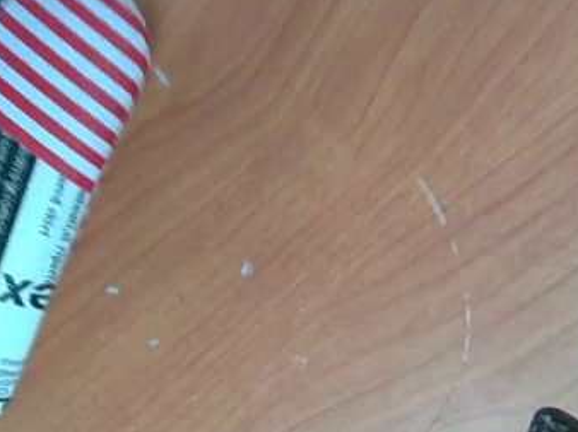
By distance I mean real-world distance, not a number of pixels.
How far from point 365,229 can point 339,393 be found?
5.3cm

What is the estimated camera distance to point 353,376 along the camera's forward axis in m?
0.218

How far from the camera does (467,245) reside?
8.20 inches

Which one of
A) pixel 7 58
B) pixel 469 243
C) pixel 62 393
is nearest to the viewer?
pixel 7 58

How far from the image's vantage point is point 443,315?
0.212m

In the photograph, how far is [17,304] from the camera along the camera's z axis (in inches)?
7.86

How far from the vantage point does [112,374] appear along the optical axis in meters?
0.230

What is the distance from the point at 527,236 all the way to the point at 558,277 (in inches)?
0.57

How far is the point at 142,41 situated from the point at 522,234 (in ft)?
0.409

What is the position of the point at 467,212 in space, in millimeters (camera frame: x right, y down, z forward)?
(52, -1, 207)

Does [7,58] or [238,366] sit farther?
[238,366]

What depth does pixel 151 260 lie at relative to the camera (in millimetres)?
223

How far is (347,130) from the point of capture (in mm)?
209

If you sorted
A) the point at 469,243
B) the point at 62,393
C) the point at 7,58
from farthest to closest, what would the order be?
the point at 62,393
the point at 469,243
the point at 7,58

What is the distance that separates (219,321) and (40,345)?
68mm

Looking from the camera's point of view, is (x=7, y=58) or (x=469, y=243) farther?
(x=469, y=243)

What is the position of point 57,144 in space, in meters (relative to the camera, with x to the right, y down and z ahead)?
(-0.068, -0.021, 0.189)

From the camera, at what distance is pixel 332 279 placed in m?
0.215

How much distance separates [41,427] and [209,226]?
100 mm

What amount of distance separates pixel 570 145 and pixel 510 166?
0.054ft

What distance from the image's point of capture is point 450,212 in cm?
20.8

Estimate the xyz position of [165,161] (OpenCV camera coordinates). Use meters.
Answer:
(-0.041, -0.018, 0.218)
